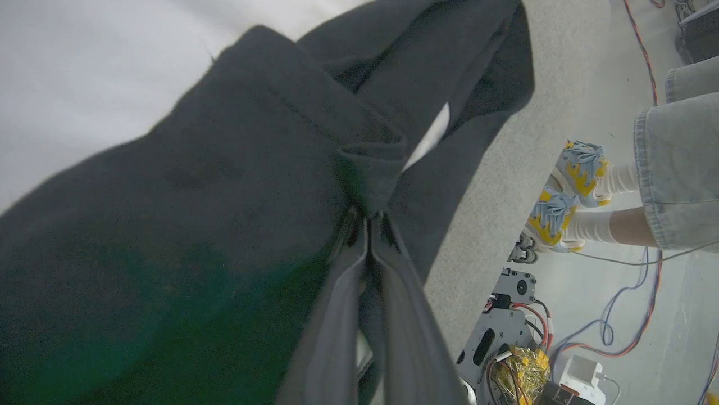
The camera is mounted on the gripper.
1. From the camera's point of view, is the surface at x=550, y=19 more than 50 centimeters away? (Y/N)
N.
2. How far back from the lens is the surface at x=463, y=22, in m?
0.141
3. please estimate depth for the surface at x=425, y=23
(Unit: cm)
13.7
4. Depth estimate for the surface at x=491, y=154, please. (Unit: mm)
166
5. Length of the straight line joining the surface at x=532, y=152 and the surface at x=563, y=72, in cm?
7.7
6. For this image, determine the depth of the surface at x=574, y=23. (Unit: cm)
21.8
